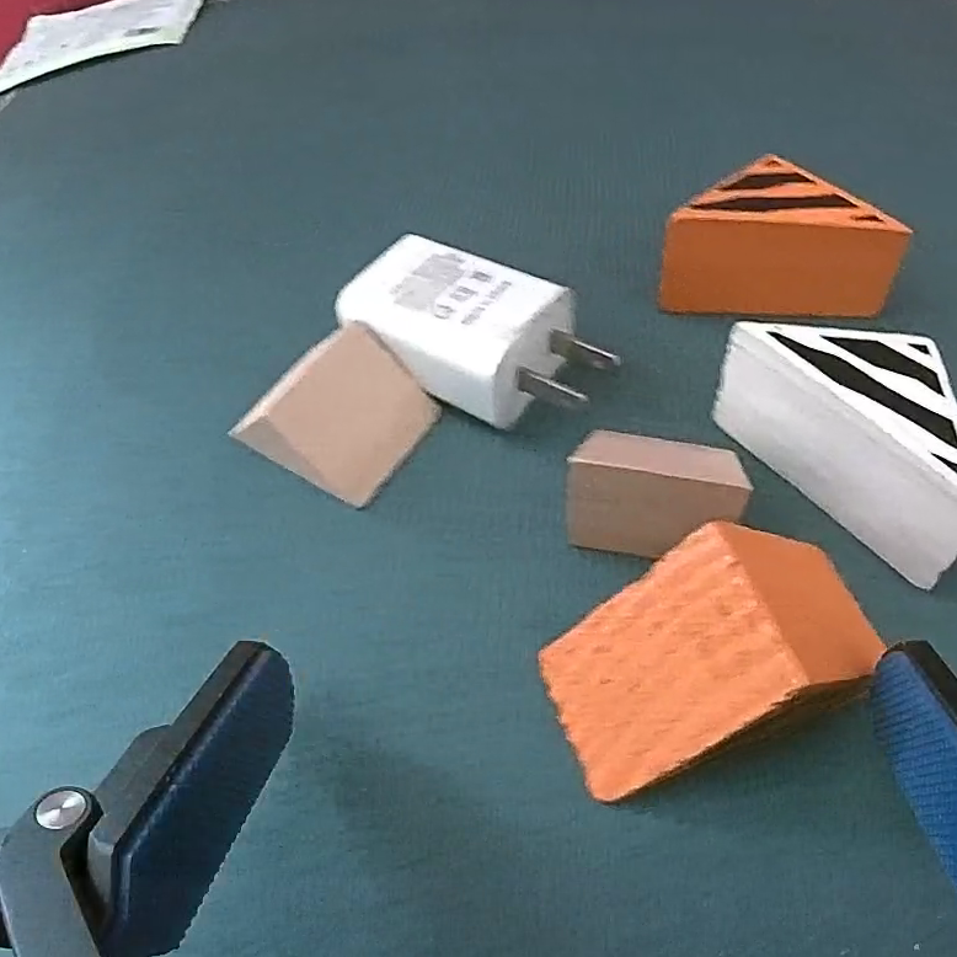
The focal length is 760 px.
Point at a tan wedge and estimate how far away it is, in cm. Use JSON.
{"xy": [338, 431], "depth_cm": 14.8}
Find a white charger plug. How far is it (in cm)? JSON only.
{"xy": [461, 325], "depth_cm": 15.0}
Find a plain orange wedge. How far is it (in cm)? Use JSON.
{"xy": [695, 656], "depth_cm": 11.0}
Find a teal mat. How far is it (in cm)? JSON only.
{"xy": [92, 554], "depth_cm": 13.8}
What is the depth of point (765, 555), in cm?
11.7
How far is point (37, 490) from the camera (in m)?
0.148
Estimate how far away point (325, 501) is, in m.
0.150
